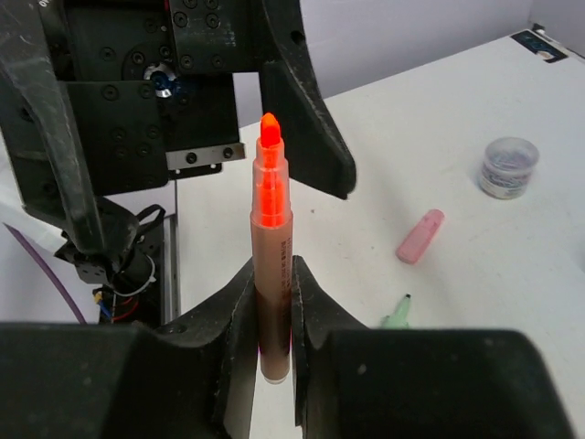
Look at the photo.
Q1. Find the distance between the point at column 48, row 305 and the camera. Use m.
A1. The point at column 48, row 305 appears at a camera distance of 0.533m.

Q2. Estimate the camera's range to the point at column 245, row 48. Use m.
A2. The camera sees the point at column 245, row 48 at a depth of 0.177m.

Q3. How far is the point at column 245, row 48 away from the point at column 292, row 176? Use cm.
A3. Taking depth into account, the point at column 245, row 48 and the point at column 292, row 176 are 7.1cm apart.

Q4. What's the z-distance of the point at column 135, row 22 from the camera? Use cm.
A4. The z-distance from the camera to the point at column 135, row 22 is 16.4cm.

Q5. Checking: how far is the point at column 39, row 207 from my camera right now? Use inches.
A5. The point at column 39, row 207 sits 5.5in from the camera.

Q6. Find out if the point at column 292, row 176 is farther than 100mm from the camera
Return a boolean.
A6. true

